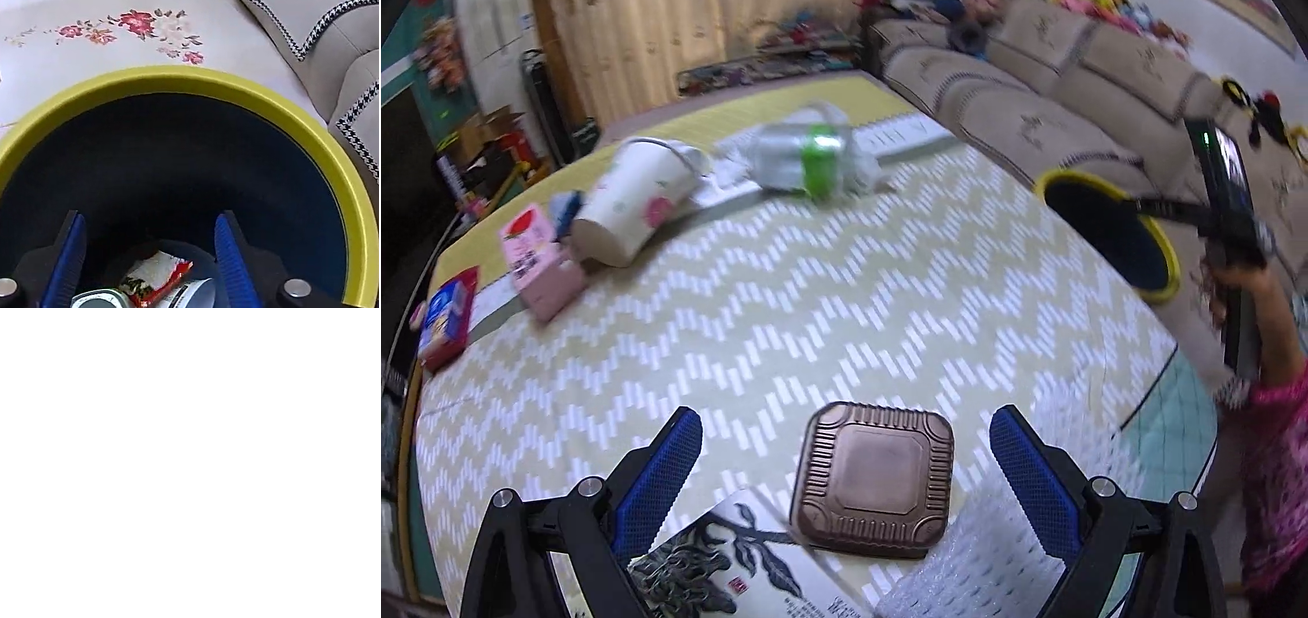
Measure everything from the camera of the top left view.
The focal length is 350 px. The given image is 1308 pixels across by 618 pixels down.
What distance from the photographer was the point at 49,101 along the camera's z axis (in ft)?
0.722

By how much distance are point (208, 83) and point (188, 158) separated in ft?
0.234

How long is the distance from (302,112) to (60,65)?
87.2 centimetres

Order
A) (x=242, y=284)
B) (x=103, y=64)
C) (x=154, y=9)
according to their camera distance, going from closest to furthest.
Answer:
(x=242, y=284)
(x=103, y=64)
(x=154, y=9)

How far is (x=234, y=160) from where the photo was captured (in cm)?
27.5

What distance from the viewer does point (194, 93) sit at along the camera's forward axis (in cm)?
24.6

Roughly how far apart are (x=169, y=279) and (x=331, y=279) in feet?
0.576

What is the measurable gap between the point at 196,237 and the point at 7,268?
0.197 meters

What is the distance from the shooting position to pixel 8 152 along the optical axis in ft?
0.647

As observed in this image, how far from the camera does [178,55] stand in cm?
98.8

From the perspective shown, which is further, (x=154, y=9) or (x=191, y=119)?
(x=154, y=9)

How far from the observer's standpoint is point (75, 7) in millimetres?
1131

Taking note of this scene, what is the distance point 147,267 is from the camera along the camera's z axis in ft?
1.125

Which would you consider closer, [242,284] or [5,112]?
[242,284]

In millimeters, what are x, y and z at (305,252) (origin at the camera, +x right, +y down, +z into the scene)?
(81, 68, 230)

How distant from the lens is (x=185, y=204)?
0.319m

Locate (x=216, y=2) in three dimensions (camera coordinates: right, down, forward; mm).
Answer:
(105, -531, 1172)

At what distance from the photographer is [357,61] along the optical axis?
2.261 ft

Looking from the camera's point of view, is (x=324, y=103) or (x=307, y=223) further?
(x=324, y=103)

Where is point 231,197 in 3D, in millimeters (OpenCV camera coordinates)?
(36, 37, 301)

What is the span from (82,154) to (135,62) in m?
0.762

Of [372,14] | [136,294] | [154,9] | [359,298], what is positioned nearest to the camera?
[359,298]

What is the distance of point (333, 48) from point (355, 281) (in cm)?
68.4
